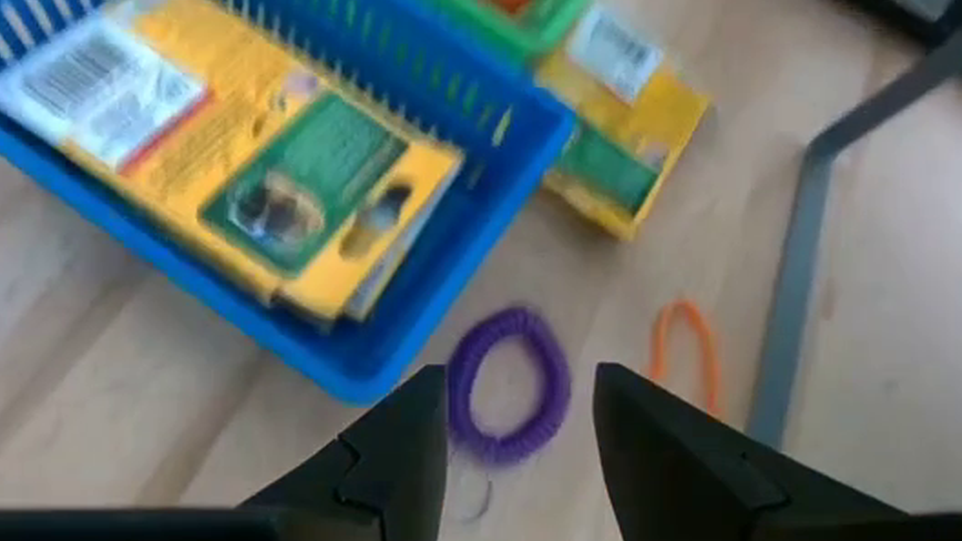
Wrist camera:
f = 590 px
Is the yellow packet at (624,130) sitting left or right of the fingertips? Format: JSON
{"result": "right"}
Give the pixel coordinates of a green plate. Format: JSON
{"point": null}
